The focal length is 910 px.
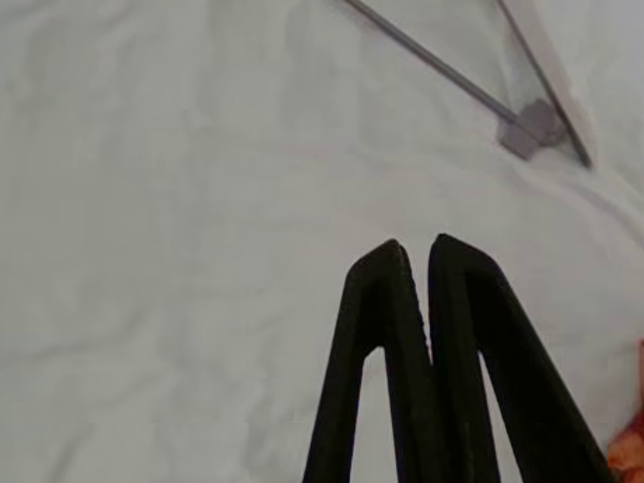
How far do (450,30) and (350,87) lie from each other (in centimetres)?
10.7

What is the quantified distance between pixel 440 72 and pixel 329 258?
197mm

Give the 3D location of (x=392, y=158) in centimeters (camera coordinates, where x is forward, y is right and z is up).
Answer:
(72.0, 5.5, 6.4)

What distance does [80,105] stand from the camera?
0.701 m

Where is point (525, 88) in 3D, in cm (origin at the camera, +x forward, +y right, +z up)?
(76.5, 16.9, 12.6)

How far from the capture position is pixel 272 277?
662 millimetres

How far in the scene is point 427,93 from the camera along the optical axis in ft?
2.461

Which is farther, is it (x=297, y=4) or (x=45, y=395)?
(x=297, y=4)

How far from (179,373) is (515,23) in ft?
1.293

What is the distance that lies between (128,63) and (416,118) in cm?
23.1

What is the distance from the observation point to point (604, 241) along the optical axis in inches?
27.95

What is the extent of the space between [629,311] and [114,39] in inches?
17.76

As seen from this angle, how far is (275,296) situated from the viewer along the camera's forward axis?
656 millimetres

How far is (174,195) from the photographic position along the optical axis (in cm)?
68.0

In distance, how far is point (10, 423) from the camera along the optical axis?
1.927ft

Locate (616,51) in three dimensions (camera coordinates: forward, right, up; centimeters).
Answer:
(79.2, 25.4, 16.3)

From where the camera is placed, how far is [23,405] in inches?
23.41

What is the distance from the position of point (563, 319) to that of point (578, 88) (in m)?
0.213

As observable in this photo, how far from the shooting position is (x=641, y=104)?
30.31 inches

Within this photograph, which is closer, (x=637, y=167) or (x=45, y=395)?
(x=45, y=395)
